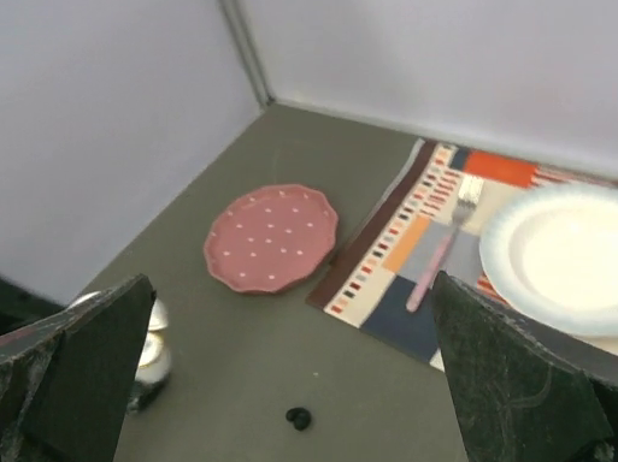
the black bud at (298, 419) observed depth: 505 millimeters
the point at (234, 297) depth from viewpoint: 645 millimeters
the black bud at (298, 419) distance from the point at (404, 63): 533 millimeters
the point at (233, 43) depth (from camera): 877 millimeters
